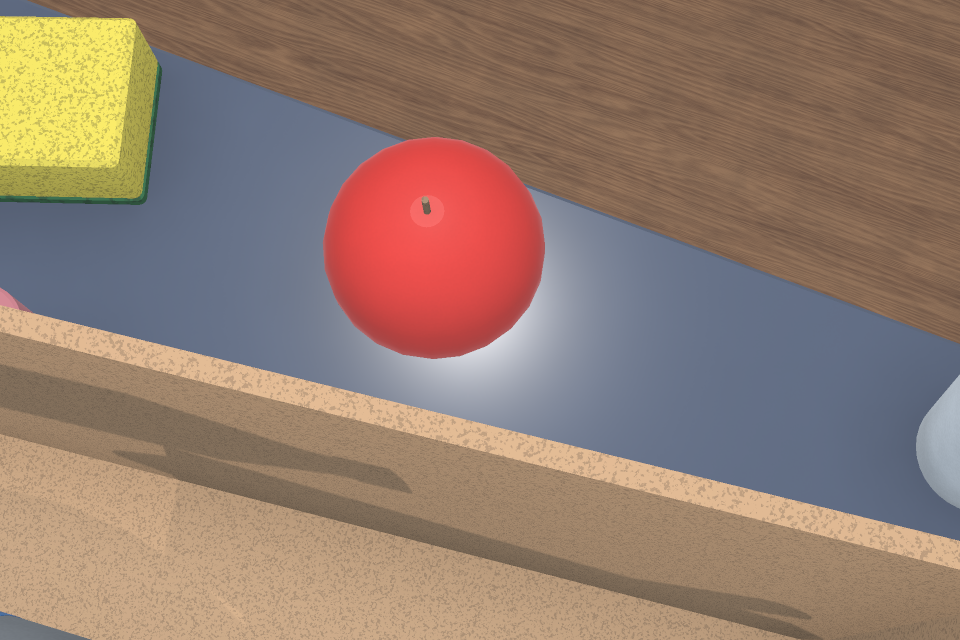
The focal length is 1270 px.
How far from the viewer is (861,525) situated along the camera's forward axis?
0.827ft

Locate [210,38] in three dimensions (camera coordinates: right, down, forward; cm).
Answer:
(-33.5, -35.0, 158.1)

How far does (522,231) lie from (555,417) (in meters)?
0.08

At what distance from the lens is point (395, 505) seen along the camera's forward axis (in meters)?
0.38

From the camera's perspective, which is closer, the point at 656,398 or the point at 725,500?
the point at 725,500

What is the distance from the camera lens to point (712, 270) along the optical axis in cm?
49.9

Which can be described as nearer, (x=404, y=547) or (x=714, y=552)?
(x=714, y=552)

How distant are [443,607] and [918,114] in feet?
4.06

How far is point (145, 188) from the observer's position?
512mm

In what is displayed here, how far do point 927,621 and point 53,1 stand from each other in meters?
1.51

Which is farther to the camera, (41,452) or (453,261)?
(41,452)

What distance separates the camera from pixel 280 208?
1.682ft

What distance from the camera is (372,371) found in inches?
19.37

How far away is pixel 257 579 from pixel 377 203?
0.15 metres

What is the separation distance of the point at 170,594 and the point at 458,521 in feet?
0.47

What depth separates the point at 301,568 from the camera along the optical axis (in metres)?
0.47

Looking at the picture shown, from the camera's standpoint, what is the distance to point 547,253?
1.652 ft

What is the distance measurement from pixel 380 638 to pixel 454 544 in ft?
0.15

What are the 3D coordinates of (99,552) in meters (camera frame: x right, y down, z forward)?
(-0.141, 0.086, 0.472)

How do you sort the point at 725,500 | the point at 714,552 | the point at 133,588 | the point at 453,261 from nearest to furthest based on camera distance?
the point at 725,500
the point at 714,552
the point at 453,261
the point at 133,588

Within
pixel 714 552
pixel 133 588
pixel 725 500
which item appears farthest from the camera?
pixel 133 588

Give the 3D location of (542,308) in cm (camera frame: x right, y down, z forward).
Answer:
(2.4, -0.4, 49.7)

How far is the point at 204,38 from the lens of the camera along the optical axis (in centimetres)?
158.2
